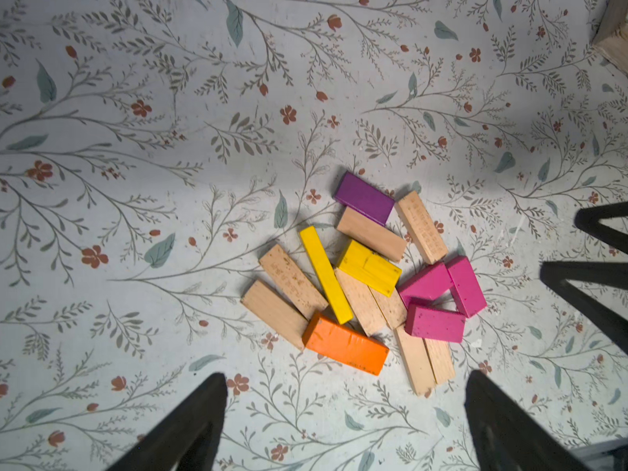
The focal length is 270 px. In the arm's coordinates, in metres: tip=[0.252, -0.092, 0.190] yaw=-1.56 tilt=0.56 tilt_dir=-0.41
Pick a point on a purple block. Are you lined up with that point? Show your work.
Purple block: at (356, 195)
Where the gripper would land: (303, 297)
Error right in the picture ≈ 0.052 m
Error up in the picture ≈ 0.092 m
Picture right, in the arm's axes = (cos(yaw), sin(yaw)) = (cos(-1.56), sin(-1.56)) = (0.011, -1.000)
Picture up, in the arm's axes = (-sin(yaw), cos(yaw)) = (1.000, 0.011)
Move = error right × picture right + error up × picture up = 0.052 × (0.011, -1.000) + 0.092 × (1.000, 0.011) = (0.093, -0.051) m
New position = tip + move = (0.252, -0.092) + (0.093, -0.051) = (0.345, -0.143) m
Distance to move = √(0.093² + (-0.051)²) = 0.106 m
Lined up (within 0.02 m)? 0.106 ≥ 0.02, so no
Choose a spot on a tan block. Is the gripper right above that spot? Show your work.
Tan block: at (291, 280)
Where the gripper would land: (303, 297)
Error right in the picture ≈ -0.012 m
Error up in the picture ≈ 0.015 m
Picture right, in the arm's axes = (cos(yaw), sin(yaw)) = (cos(-1.56), sin(-1.56)) = (0.011, -1.000)
Picture up, in the arm's axes = (-sin(yaw), cos(yaw)) = (1.000, 0.011)
Move = error right × picture right + error up × picture up = -0.012 × (0.011, -1.000) + 0.015 × (1.000, 0.011) = (0.015, 0.012) m
New position = tip + move = (0.252, -0.092) + (0.015, 0.012) = (0.267, -0.080) m
Distance to move = √(0.015² + 0.012²) = 0.019 m
Lined up (within 0.02 m)? 0.019 < 0.02, so yes
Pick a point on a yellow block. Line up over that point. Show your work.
Yellow block: at (361, 262)
Where the gripper would land: (303, 297)
Error right in the picture ≈ 0.053 m
Error up in the picture ≈ 0.030 m
Picture right, in the arm's axes = (cos(yaw), sin(yaw)) = (cos(-1.56), sin(-1.56)) = (0.011, -1.000)
Picture up, in the arm's axes = (-sin(yaw), cos(yaw)) = (1.000, 0.011)
Move = error right × picture right + error up × picture up = 0.053 × (0.011, -1.000) + 0.030 × (1.000, 0.011) = (0.031, -0.053) m
New position = tip + move = (0.252, -0.092) + (0.031, -0.053) = (0.283, -0.145) m
Distance to move = √(0.031² + (-0.053)²) = 0.061 m
Already lined up (within 0.02 m)? 0.061 ≥ 0.02, so no
